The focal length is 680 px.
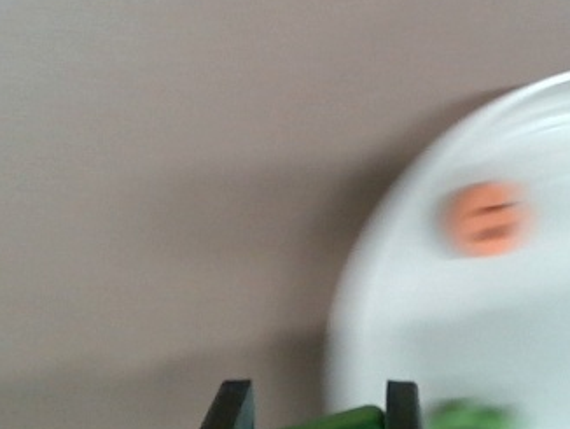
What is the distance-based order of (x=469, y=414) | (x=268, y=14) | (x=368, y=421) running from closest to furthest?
1. (x=368, y=421)
2. (x=268, y=14)
3. (x=469, y=414)

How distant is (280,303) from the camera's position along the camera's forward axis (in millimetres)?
241

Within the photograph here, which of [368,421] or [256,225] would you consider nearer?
[368,421]

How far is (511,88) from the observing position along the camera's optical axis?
0.23 meters

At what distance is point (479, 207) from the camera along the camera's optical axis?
23.0cm

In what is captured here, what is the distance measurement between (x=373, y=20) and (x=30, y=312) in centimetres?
14.9

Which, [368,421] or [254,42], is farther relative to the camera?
[254,42]

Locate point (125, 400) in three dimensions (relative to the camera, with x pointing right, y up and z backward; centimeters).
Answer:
(-5.4, -6.3, -24.3)

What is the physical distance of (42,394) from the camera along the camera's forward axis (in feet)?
0.79

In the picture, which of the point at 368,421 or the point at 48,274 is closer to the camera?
the point at 368,421

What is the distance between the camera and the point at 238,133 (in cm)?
22.9

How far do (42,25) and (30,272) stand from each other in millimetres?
79

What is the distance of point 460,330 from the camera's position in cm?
24.4

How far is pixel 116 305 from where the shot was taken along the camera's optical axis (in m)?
0.24

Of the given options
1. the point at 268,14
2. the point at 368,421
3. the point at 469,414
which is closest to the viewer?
the point at 368,421

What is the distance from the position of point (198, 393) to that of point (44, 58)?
12.3 centimetres

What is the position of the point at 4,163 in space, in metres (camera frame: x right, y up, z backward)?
(-0.088, 0.016, -0.225)

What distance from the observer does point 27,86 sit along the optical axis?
0.725 feet

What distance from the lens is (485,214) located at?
23.0 centimetres

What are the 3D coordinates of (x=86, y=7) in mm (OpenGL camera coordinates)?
(-62, 65, -218)

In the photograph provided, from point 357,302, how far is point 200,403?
6.6 centimetres

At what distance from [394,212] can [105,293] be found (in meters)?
0.10

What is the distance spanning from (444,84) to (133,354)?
142 millimetres
